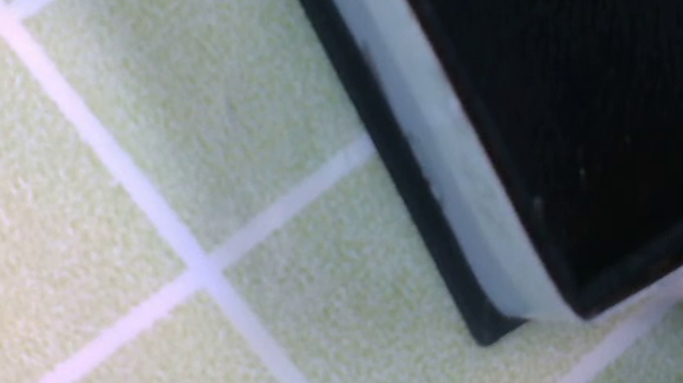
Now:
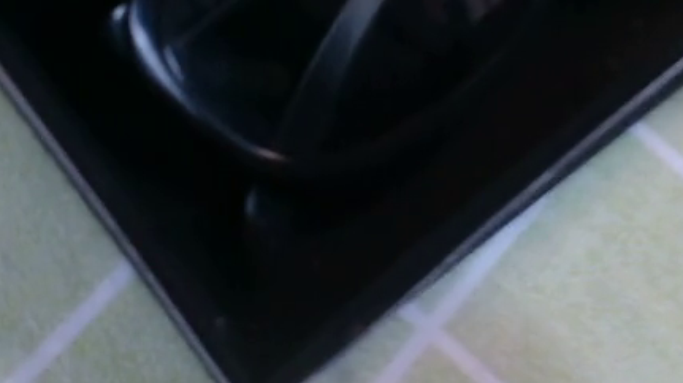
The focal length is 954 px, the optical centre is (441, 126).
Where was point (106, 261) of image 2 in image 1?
[343, 133]
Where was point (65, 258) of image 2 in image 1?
[297, 121]
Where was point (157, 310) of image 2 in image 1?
[392, 198]
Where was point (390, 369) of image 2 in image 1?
[646, 312]
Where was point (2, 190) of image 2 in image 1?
[235, 32]
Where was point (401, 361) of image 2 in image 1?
[659, 305]
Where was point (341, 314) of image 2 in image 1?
out of view
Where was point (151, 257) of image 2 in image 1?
[476, 113]
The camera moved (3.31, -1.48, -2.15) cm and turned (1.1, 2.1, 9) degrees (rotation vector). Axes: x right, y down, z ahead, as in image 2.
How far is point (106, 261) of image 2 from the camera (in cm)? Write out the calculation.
In image 1: (343, 133)
Lens distortion: small
With the camera's turn undone = (343, 133) rotated by (-1.1, -2.1, -9) degrees = (311, 169)
Disparity in x = 311 − 106 = 205 px
Pixels from centre = 311 − 441 = -130 px
Depth = (focal length × move right − pixels from centre × move ahead) / disparity = (954 × 3.31 − (-130) × (-2.15)) / 205 = (3157.74 − 279.5) / 205 = 2878.24 / 205 = 14.0 cm
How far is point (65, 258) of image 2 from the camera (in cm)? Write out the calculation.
In image 1: (297, 121)
Lens distortion: small
With the camera's turn undone = (297, 121) rotated by (-1.1, -2.1, -9) degrees = (264, 165)
Disparity in x = 264 − 65 = 199 px
Pixels from centre = 264 − 441 = -177 px
Depth = (focal length × move right − pixels from centre × move ahead) / disparity = (954 × 3.31 − (-177) × (-2.15)) / 199 = (3157.74 − 380.55) / 199 = 2777.19 / 199 = 14.0 cm
